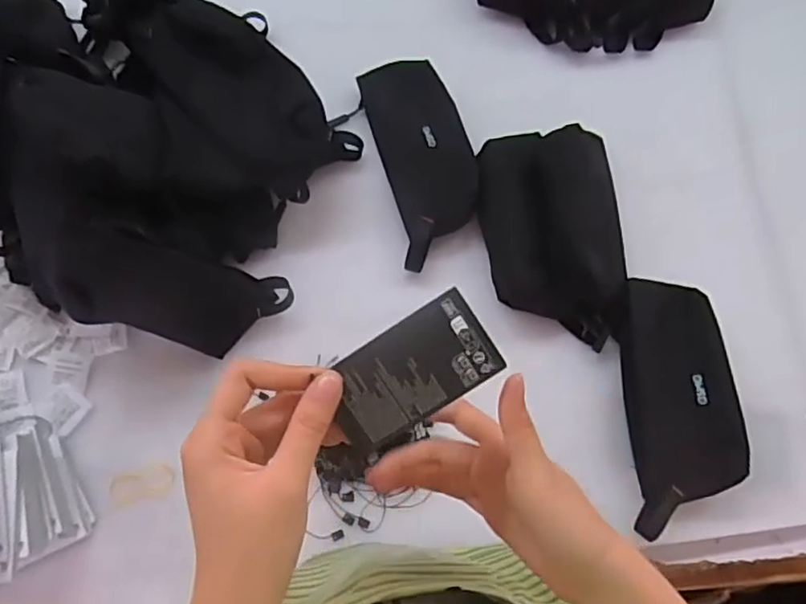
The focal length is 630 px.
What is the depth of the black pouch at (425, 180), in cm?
63.1
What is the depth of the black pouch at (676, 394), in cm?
55.2
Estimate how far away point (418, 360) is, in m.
0.316
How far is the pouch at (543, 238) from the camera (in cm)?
59.9
